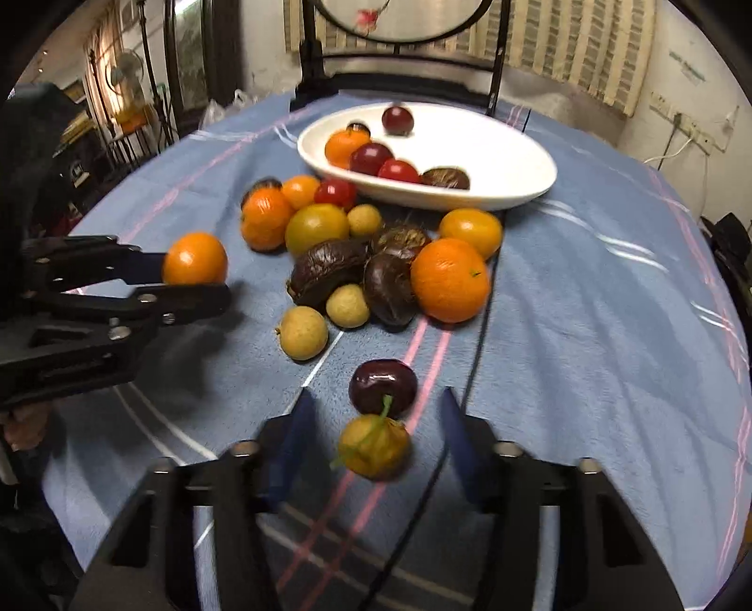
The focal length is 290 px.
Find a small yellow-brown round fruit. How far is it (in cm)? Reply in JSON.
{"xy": [304, 332], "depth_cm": 13.0}
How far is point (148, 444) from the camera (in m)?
0.110
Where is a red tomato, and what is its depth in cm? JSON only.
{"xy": [395, 170], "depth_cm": 18.4}
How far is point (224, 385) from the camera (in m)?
0.133
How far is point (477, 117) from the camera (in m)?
0.292
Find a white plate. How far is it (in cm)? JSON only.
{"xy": [507, 166], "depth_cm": 25.4}
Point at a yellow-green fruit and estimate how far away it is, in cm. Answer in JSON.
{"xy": [364, 219], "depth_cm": 17.9}
